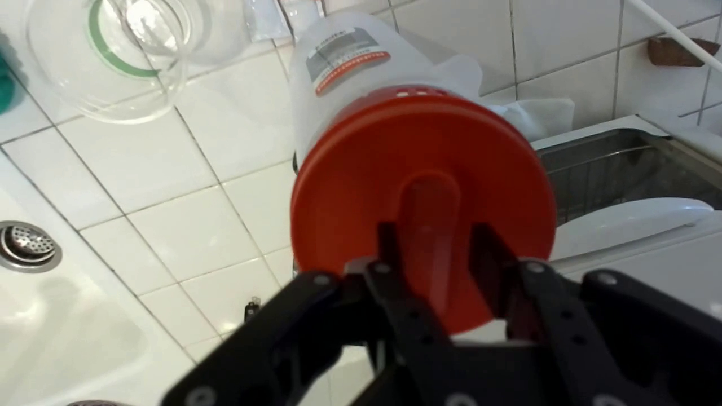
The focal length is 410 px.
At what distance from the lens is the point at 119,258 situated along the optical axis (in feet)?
1.592

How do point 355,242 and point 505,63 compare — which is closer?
point 355,242

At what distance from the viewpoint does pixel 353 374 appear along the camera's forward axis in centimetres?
64.6

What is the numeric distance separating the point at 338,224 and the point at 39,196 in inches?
16.17

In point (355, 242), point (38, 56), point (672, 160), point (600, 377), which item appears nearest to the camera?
point (600, 377)

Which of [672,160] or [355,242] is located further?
[672,160]

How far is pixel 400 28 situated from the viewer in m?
0.390

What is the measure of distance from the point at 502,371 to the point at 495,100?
0.402 m

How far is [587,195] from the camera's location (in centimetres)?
45.9

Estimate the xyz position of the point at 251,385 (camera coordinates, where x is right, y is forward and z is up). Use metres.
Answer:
(-0.022, 0.083, -0.037)

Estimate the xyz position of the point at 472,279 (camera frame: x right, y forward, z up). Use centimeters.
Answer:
(4.8, 18.1, -3.3)

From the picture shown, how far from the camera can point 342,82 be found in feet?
0.748

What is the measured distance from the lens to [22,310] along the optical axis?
0.752 m

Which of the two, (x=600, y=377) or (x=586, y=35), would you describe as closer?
(x=600, y=377)

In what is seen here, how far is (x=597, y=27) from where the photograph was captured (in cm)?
41.8

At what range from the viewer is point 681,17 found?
0.425 metres

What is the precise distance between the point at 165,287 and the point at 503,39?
19.05 inches

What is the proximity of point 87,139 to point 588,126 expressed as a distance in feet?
1.761

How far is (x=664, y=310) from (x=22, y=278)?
3.017 feet

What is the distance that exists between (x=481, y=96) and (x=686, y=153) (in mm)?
195

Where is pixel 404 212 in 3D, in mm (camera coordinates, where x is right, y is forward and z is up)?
(17, 170, -4)

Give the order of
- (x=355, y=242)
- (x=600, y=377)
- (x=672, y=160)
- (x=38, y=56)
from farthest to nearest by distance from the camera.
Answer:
(x=672, y=160) → (x=38, y=56) → (x=355, y=242) → (x=600, y=377)

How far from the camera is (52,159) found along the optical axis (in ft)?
1.343
